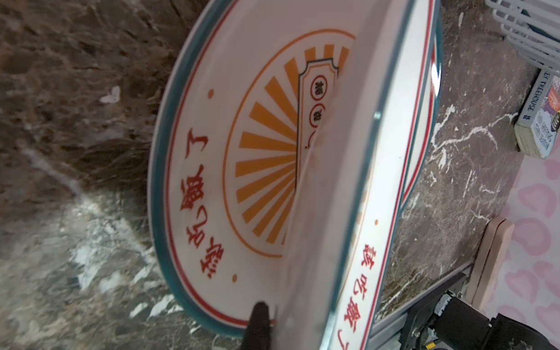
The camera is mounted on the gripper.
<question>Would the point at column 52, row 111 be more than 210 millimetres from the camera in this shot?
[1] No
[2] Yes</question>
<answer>[1]</answer>
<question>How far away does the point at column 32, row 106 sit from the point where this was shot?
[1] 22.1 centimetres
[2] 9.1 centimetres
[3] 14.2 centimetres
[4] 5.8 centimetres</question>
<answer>[2]</answer>
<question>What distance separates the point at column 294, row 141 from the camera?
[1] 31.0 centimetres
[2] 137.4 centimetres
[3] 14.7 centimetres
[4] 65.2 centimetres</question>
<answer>[3]</answer>
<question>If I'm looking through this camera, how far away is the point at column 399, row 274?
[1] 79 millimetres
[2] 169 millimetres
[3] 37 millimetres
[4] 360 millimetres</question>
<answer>[4]</answer>
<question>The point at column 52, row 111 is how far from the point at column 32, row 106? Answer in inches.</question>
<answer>0.2 inches</answer>
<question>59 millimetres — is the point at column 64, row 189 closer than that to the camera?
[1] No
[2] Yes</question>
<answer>[1]</answer>
